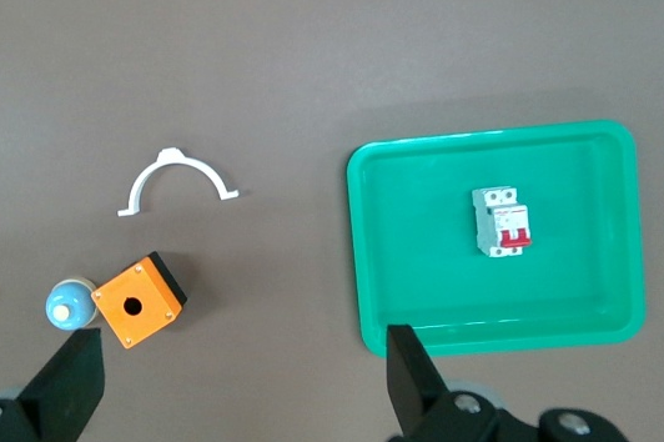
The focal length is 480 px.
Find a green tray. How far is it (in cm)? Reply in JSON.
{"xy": [574, 291], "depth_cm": 58.9}
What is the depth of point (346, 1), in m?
0.584
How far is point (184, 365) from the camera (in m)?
0.623
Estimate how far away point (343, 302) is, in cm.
60.7
